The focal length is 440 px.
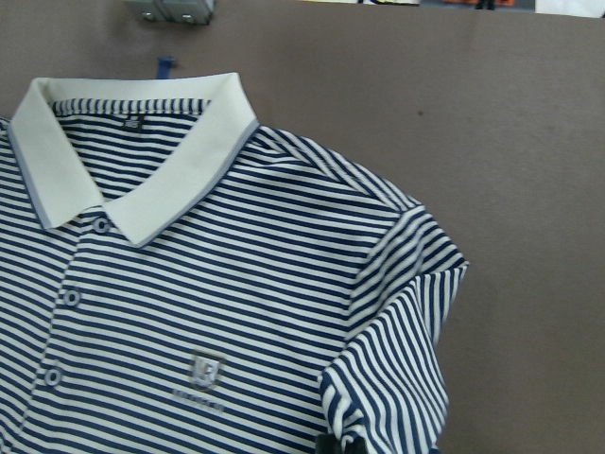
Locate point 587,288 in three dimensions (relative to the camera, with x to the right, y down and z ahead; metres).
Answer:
(0.153, 0.034, 0.235)

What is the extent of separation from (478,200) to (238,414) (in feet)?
0.607

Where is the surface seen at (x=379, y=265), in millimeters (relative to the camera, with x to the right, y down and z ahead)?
(43, 23, 248)

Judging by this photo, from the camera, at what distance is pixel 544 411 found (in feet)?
0.734

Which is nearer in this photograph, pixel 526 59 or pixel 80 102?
pixel 526 59

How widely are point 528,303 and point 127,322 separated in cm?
23.6

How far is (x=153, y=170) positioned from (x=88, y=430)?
0.166 metres

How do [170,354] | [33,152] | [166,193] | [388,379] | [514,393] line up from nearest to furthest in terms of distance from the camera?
[388,379], [514,393], [170,354], [166,193], [33,152]

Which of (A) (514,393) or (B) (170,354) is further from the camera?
(B) (170,354)

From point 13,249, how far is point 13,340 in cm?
6.3

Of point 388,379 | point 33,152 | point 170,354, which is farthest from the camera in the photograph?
point 33,152

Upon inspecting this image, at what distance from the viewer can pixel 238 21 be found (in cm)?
31.9

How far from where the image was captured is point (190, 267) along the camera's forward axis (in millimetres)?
276

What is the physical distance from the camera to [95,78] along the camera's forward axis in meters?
0.329

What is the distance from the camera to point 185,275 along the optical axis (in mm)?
275

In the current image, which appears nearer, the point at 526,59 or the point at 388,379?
the point at 388,379

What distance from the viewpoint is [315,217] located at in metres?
0.268

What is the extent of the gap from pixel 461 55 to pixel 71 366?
12.41 inches

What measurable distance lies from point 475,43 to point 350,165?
0.385 feet

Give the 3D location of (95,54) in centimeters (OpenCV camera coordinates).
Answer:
(-16.0, -13.1, 33.5)

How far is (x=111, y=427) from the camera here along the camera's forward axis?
256 mm

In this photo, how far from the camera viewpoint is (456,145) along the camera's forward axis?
0.880 ft

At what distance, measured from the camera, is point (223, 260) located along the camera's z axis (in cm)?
27.2
